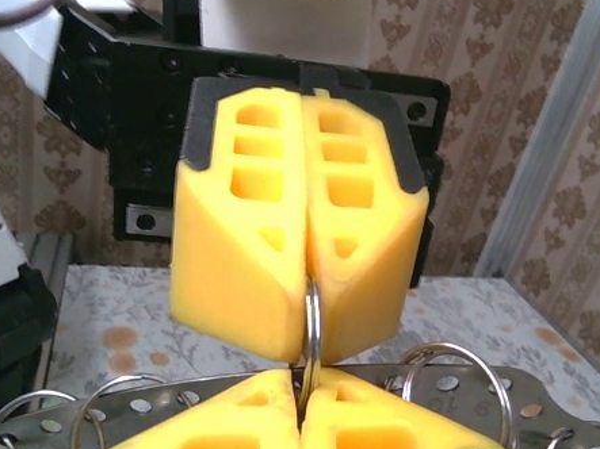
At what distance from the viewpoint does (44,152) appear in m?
0.685

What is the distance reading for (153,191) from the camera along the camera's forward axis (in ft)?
0.527

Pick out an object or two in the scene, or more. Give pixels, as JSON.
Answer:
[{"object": "keyring", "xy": [313, 325]}, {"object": "perforated metal strip", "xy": [477, 403]}]

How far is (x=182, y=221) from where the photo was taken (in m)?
0.100

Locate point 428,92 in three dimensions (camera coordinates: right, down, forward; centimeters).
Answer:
(4.0, -4.2, 16.4)

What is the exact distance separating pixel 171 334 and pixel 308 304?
0.570 metres

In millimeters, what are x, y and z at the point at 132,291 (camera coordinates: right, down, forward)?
(-215, 85, 678)

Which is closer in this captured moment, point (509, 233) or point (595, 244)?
point (595, 244)

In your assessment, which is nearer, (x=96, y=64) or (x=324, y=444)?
(x=324, y=444)

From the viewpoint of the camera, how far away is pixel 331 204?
101 millimetres

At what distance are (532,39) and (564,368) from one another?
1.590 ft

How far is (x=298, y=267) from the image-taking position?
8.8 cm

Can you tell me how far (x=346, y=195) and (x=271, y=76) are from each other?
0.053m

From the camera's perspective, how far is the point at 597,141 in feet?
2.669

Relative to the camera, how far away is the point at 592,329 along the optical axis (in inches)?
32.00

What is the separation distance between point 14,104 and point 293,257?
0.679 meters

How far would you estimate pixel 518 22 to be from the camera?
77.6 cm

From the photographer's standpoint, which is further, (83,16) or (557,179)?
(557,179)
